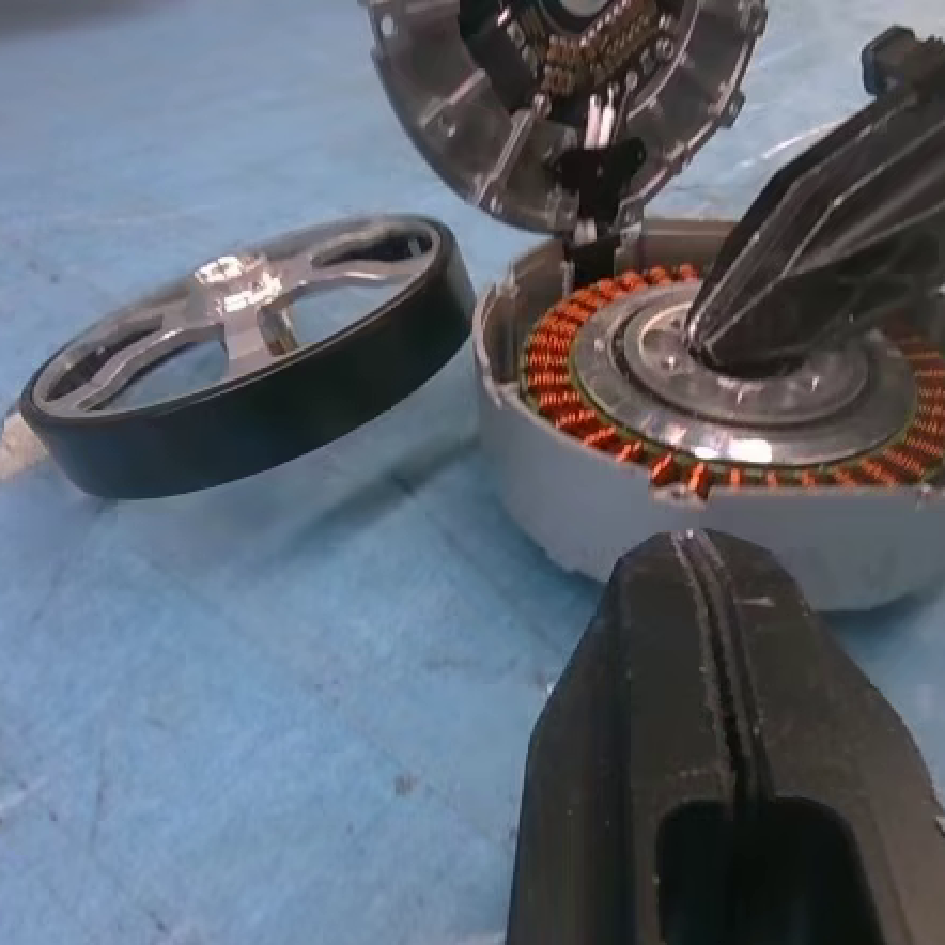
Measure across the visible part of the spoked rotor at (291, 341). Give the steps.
Physical size ≈ 7.7 cm
Edge pixels: (55, 459), (460, 257)
Size in the image = √((460 − 55)² + (459 − 257)²) = 453 px
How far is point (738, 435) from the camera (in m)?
0.130
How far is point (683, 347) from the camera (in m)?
0.144
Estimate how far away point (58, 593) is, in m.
0.140
